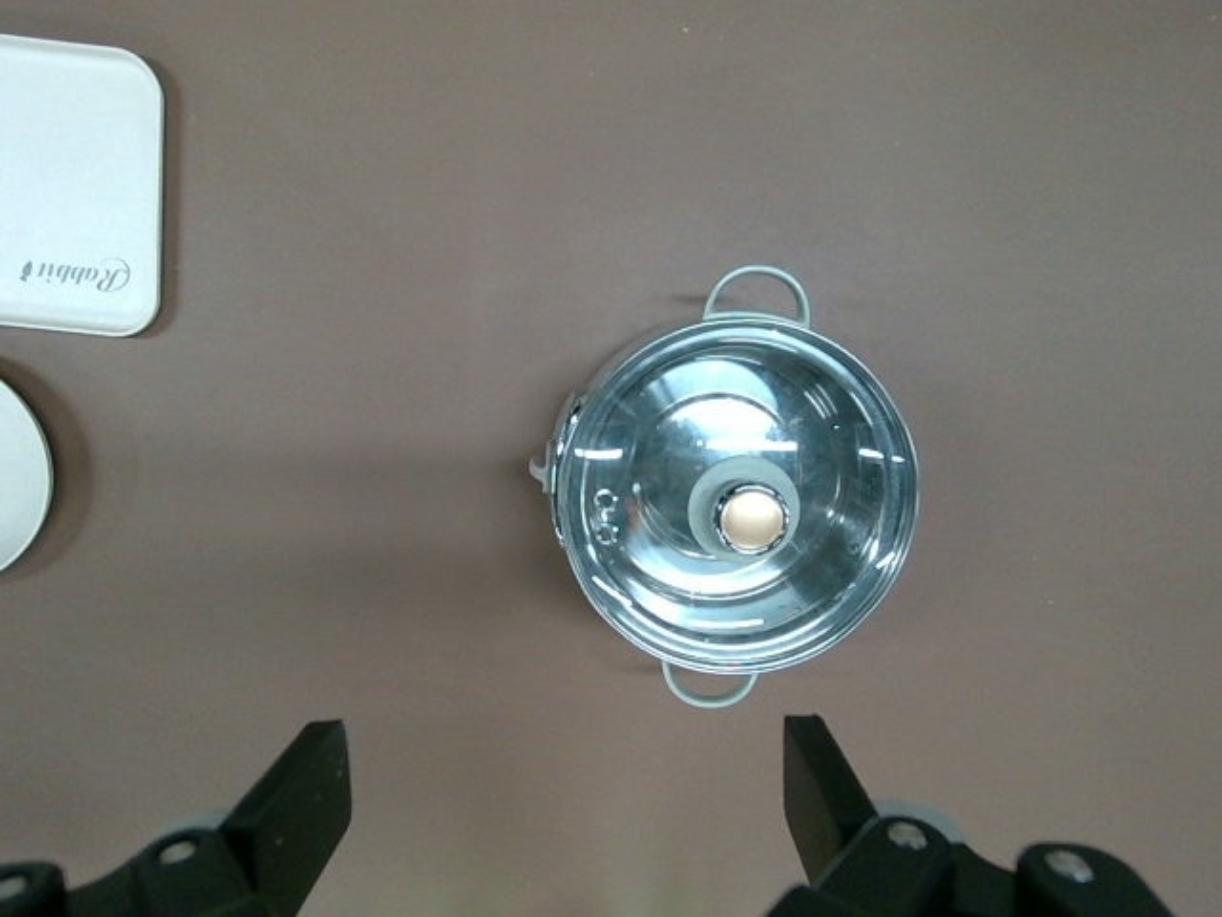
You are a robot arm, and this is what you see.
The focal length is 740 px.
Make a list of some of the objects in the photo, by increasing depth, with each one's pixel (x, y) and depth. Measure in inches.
1. white round object: [751, 520], 17.5 in
2. pot with glass lid: [736, 493], 17.5 in
3. white round object: [25, 461], 24.0 in

